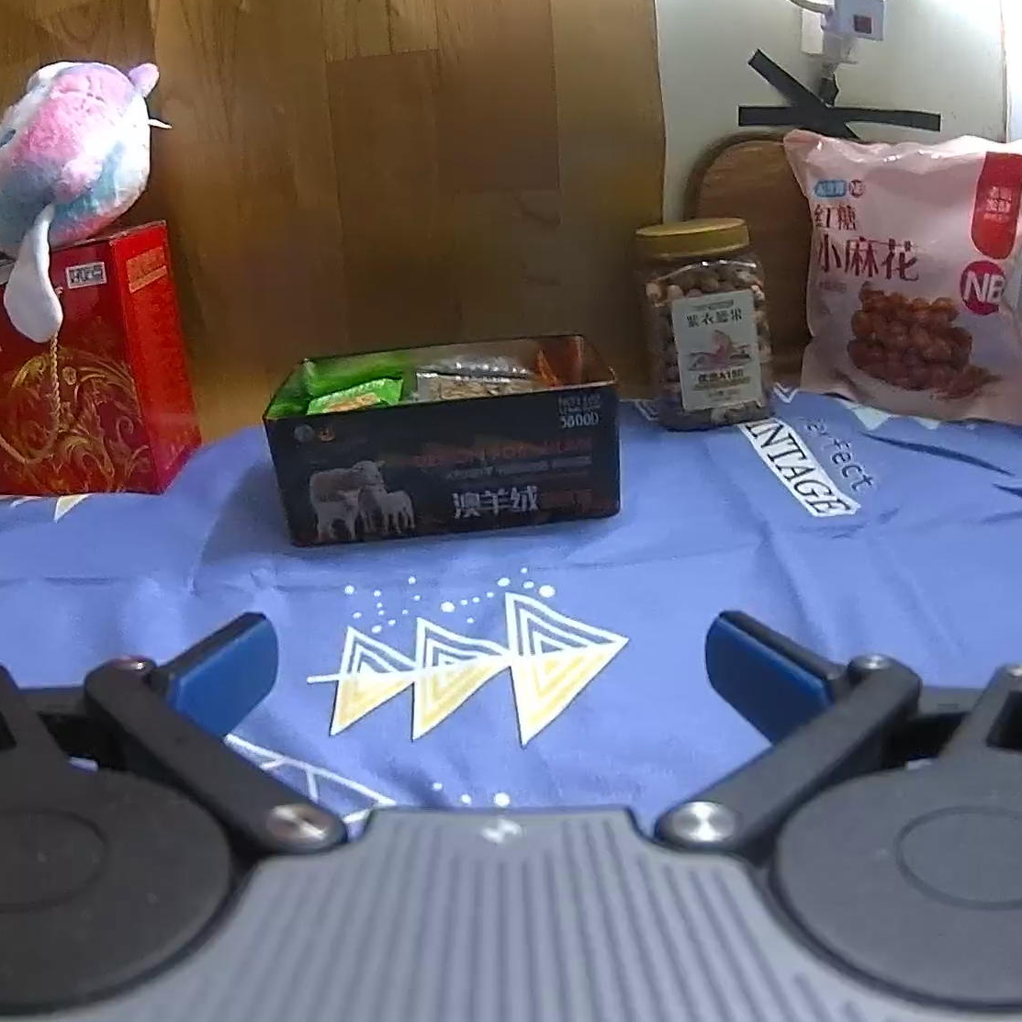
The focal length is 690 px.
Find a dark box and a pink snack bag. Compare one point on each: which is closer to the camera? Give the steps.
Dark box: pixel (414, 468), depth ≈ 38.8 cm
Pink snack bag: pixel (919, 241), depth ≈ 43.9 cm
Compare the depths: 38.8 < 43.9
Closer: dark box
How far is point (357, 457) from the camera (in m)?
0.382
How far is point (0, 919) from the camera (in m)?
0.036
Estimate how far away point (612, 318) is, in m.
0.586
